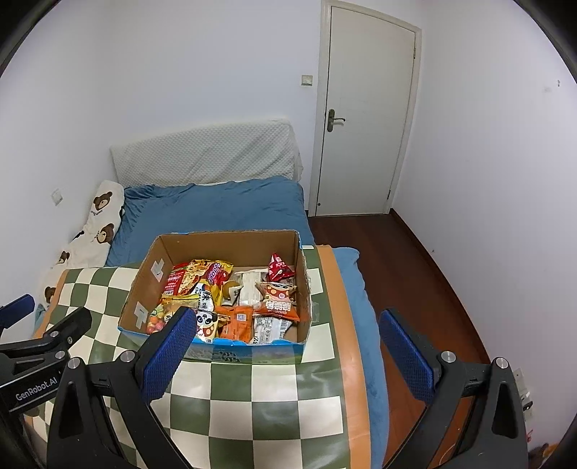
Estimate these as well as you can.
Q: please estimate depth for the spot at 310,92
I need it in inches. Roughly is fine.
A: 56 in
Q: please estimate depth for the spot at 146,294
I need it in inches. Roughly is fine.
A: 16 in
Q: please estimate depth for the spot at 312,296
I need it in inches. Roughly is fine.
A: 19 in
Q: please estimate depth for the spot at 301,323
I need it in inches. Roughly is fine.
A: 15 in
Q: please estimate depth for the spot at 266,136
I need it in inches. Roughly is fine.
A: 61 in
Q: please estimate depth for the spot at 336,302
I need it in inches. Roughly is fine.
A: 18 in
